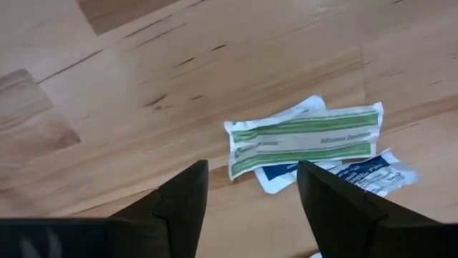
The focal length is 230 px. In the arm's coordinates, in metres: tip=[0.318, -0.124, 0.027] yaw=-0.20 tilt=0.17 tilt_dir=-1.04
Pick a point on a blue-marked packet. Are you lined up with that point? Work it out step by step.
Blue-marked packet: at (358, 174)
Where the gripper would land: (243, 143)
Gap right in the picture: about 0.073 m
Gap up in the picture: about -0.025 m
Picture right, in the arm's axes = (cos(yaw), sin(yaw)) = (cos(-0.20), sin(-0.20)) = (0.980, -0.199)
Picture up, in the arm's axes = (-sin(yaw), cos(yaw)) = (0.199, 0.980)
Move = gap right * picture right + gap up * picture up = 0.073 * (0.980, -0.199) + (-0.025) * (0.199, 0.980) = (0.067, -0.039) m
Target = tip + move = (0.318, -0.124) + (0.067, -0.039) = (0.385, -0.163) m
Distance to move = sqrt(0.067^2 + (-0.039)^2) = 0.078 m
Lined up (within 0.02 m)? 0.078 >= 0.02, so no
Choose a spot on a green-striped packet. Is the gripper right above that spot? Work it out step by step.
Green-striped packet: at (304, 137)
Where the gripper would land: (243, 143)
Gap right in the picture: about 0.035 m
Gap up in the picture: about 0.002 m
Picture right, in the arm's axes = (cos(yaw), sin(yaw)) = (cos(-0.20), sin(-0.20)) = (0.980, -0.199)
Picture up, in the arm's axes = (-sin(yaw), cos(yaw)) = (0.199, 0.980)
Move = gap right * picture right + gap up * picture up = 0.035 * (0.980, -0.199) + 0.002 * (0.199, 0.980) = (0.035, -0.005) m
Target = tip + move = (0.318, -0.124) + (0.035, -0.005) = (0.353, -0.129) m
Distance to move = sqrt(0.035^2 + (-0.005)^2) = 0.035 m
Lined up (within 0.02 m)? 0.035 >= 0.02, so no
